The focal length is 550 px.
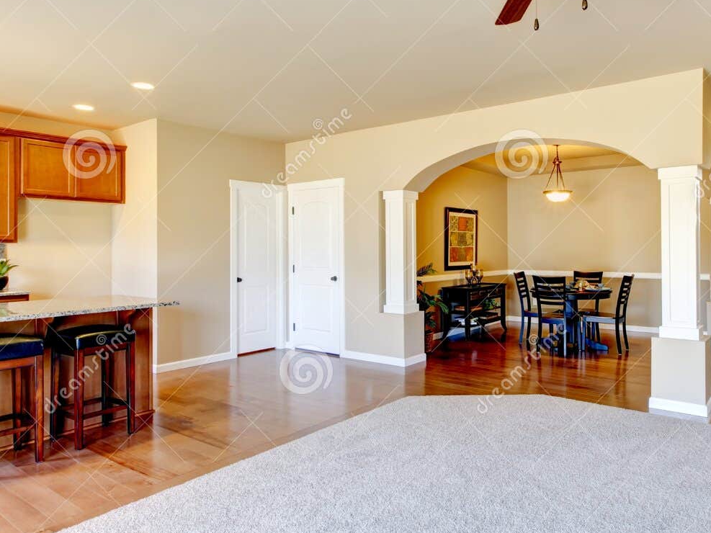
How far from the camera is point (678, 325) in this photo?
13.3 feet

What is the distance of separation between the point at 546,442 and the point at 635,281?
584cm

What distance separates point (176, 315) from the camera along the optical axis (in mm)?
6129

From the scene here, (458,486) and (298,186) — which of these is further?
(298,186)

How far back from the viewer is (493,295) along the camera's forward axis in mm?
8370

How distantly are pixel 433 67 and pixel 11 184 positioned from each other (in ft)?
14.1

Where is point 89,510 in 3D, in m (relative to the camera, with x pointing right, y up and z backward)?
(-1.30, -1.21, -2.84)

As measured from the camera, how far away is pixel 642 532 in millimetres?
2292

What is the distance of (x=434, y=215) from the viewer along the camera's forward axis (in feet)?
27.2

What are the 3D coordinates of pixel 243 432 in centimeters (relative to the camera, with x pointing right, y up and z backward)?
(-77, -118, -395)

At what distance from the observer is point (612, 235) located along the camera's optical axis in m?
8.59

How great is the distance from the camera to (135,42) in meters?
4.01

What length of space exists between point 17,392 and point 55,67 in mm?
2473

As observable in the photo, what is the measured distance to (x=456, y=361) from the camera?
250 inches

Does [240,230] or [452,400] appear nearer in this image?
[452,400]

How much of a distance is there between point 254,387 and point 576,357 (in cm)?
380

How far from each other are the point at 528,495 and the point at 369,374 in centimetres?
303

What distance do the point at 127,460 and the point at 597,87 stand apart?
454 centimetres

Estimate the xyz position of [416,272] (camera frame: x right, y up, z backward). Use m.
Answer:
(0.86, -0.09, -7.38)

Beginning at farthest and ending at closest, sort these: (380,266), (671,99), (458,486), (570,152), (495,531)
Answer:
(570,152), (380,266), (671,99), (458,486), (495,531)

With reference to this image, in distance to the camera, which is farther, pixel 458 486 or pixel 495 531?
pixel 458 486

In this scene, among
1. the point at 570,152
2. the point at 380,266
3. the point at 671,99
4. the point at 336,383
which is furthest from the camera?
the point at 570,152

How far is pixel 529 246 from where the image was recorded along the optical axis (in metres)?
9.68
